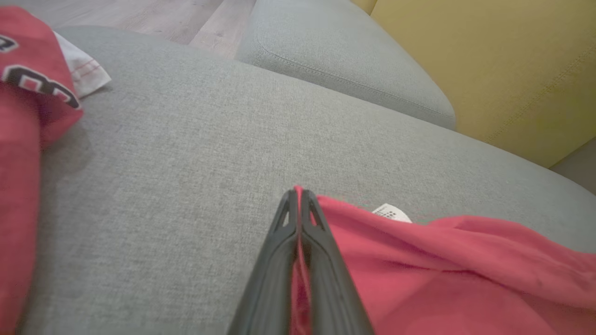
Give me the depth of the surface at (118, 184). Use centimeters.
12.1
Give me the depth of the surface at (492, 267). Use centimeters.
13.0
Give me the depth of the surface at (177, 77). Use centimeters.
20.8
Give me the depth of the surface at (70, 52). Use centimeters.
14.8
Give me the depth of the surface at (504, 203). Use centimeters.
23.4
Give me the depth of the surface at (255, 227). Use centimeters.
12.9
